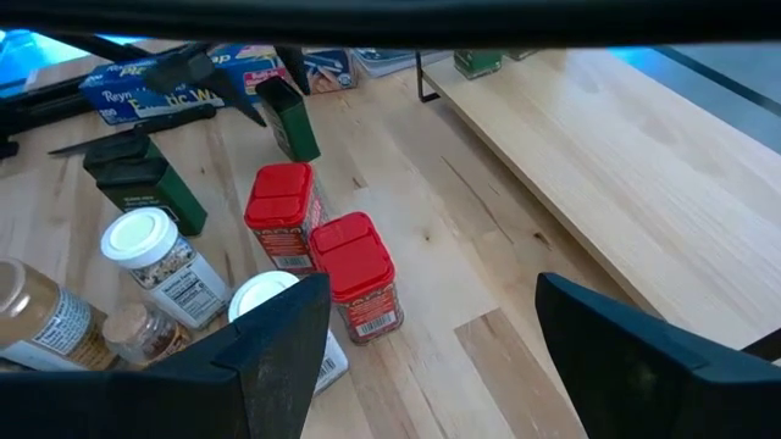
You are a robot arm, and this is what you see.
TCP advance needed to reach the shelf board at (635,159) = 252 mm.
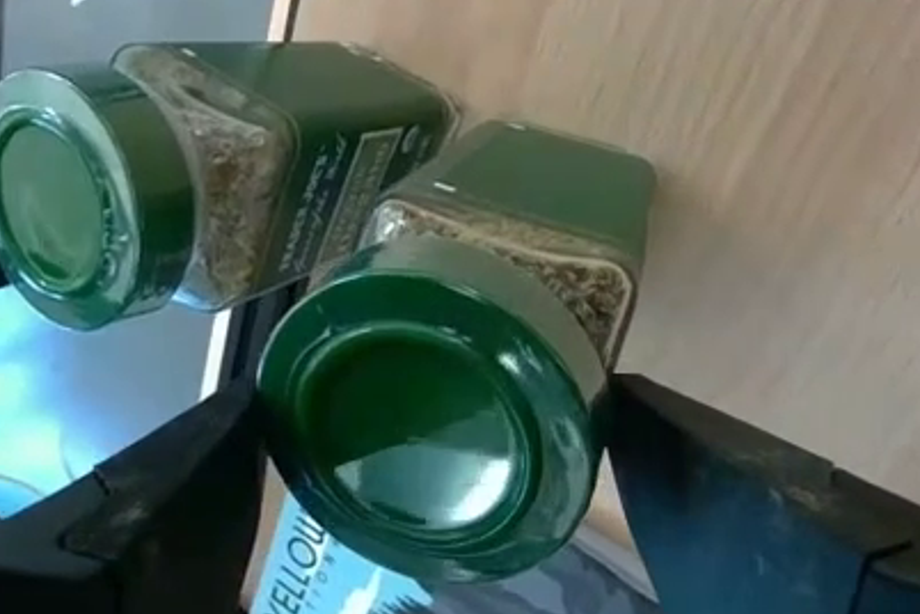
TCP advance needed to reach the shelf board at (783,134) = 58 mm.
